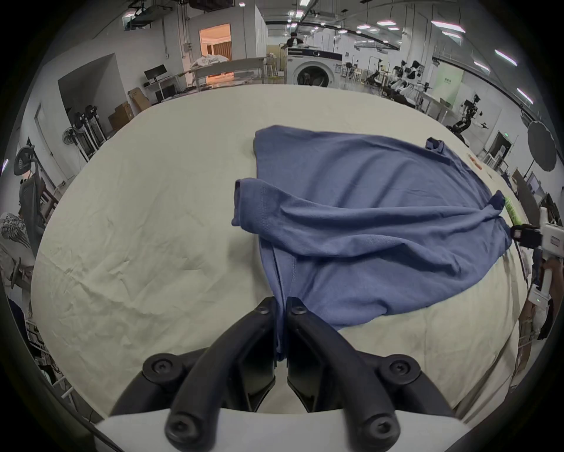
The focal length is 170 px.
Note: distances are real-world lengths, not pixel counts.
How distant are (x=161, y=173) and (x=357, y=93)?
3.105 feet

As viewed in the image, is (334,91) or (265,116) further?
(334,91)

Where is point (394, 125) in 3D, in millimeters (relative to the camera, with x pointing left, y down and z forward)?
(-364, -327, 395)

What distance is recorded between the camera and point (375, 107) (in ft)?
1.633

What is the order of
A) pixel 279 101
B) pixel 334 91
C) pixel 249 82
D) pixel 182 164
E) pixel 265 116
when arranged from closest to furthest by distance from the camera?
pixel 182 164
pixel 265 116
pixel 279 101
pixel 334 91
pixel 249 82

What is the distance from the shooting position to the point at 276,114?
0.361m

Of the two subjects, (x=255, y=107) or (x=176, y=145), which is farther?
(x=255, y=107)

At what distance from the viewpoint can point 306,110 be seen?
1.279ft

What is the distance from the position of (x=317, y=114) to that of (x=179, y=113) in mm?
477

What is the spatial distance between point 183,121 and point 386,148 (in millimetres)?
537

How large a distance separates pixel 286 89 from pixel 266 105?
0.285 m

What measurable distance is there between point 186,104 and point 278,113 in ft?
1.573

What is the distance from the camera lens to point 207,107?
432 mm

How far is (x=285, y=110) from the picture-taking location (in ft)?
1.257

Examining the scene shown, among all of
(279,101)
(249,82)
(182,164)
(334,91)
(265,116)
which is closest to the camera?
(182,164)

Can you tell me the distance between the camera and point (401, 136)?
34.9cm

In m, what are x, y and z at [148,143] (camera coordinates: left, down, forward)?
(0.357, -0.219, 0.311)

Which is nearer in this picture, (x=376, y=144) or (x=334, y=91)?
(x=376, y=144)

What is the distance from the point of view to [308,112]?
379 millimetres

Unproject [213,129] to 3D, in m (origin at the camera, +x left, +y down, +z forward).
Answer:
(0.158, -0.223, 0.319)

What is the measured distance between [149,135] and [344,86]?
5.978m

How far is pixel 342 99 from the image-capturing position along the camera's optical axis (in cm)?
51.4

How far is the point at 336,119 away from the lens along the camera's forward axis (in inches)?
14.09
